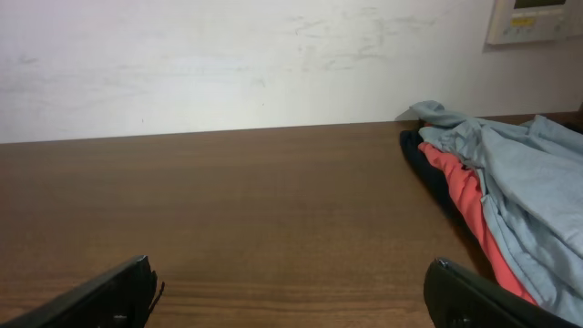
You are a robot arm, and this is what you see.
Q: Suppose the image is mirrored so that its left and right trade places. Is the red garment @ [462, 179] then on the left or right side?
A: left
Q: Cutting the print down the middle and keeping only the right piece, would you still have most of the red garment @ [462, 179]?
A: yes
